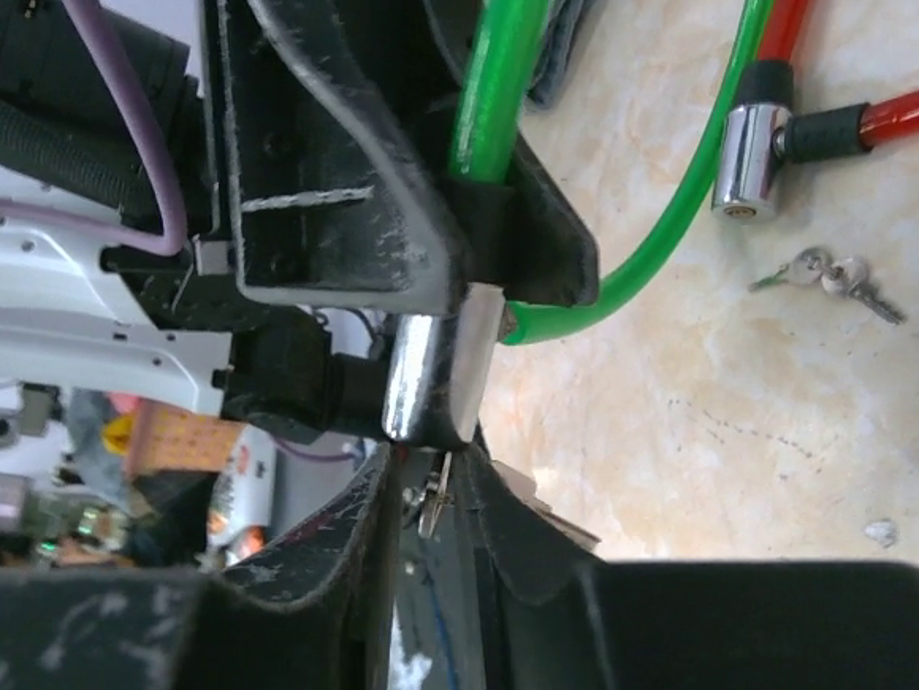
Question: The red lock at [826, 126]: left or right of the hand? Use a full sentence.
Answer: To center on the red lock at [826, 126], the arm must translate right.

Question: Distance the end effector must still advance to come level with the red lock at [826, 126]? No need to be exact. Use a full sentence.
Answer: The red lock at [826, 126] lies ahead of the gripper tips, along the gripper axis, by 12 cm.

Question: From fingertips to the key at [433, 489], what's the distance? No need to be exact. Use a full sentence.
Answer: The separation between the fingertips and the key at [433, 489] measures 1 cm.

